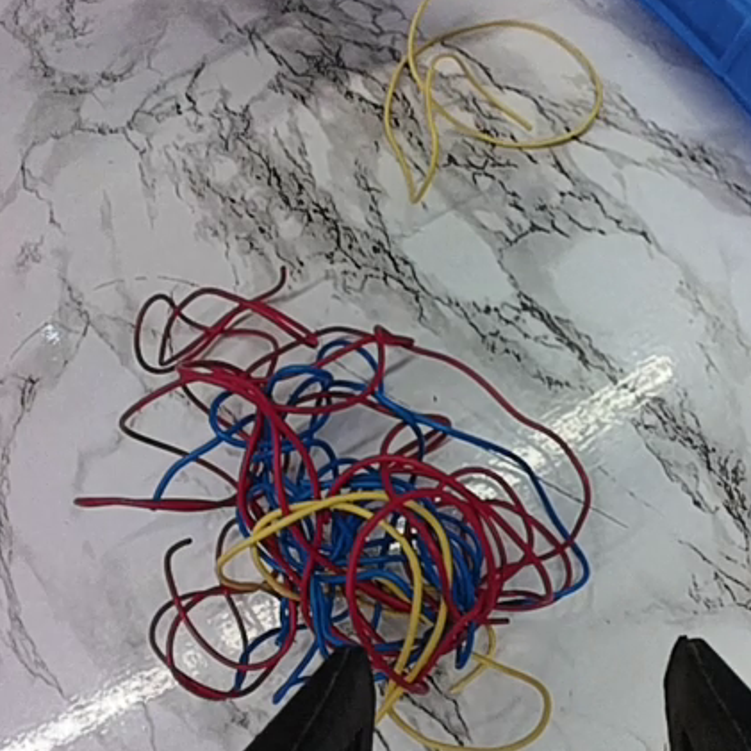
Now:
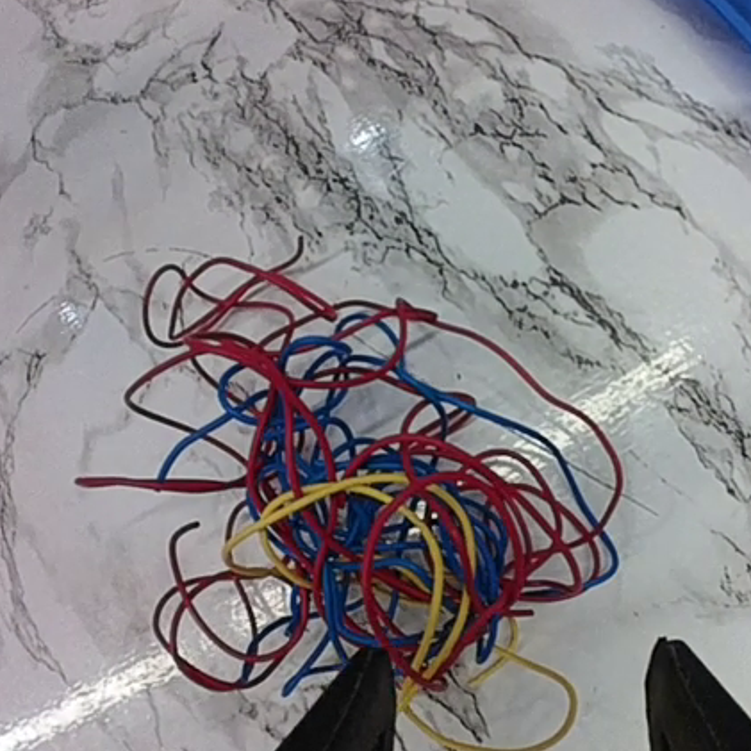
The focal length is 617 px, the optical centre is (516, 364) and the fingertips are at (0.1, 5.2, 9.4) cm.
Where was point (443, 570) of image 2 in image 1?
[422, 582]
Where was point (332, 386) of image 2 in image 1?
[315, 411]
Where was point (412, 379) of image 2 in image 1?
[391, 402]
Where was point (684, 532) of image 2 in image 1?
[652, 542]
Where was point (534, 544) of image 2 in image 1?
[508, 557]
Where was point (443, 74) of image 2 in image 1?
[417, 106]
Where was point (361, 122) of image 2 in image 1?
[340, 154]
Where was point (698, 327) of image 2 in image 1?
[663, 347]
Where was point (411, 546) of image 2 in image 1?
[392, 559]
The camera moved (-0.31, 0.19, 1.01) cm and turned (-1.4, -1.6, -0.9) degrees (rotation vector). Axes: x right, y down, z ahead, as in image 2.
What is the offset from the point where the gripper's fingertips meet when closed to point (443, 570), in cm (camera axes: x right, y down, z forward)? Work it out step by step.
Match in image 1: (422, 582)
Lens distortion: small
Without the rotation = (422, 582) rotated by (1.4, 1.6, 0.9) degrees = (437, 563)
Disparity in y = 563 - 570 = -7 px, too small to triangulate
Estimated depth ≈ 12.8 cm
Right of the camera ≈ -1.6 cm
Down from the camera ≈ 4.5 cm
From the fingertips = (right, down, depth) - fingertips = (-1.6, 4.5, 12.8) - (0.1, 5.2, 9.4) = (-1.7, -0.7, 3.4) cm
Between the fingers? no
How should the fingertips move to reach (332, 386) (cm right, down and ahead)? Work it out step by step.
Match in image 1: (315, 411)
Lens distortion: small
Without the rotation = (315, 411) rotated by (1.4, 1.6, 0.9) degrees = (334, 393)
Disparity in y = 393 - 386 = 7 px, too small to triangulate
Estimated depth ≈ 17.5 cm
Right of the camera ≈ -5.4 cm
Down from the camera ≈ 0.6 cm
From the fingertips = (right, down, depth) - fingertips = (-5.4, 0.6, 17.5) - (0.1, 5.2, 9.4) = (-5.5, -4.6, 8.1) cm
Between the fingers? no
